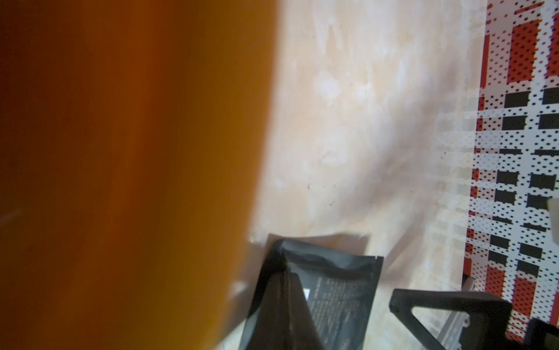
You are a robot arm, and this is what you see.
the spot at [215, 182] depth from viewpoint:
2.9 inches
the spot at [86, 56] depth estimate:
2.0 inches
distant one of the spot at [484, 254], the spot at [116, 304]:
the spot at [484, 254]
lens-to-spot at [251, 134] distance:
3.1 inches
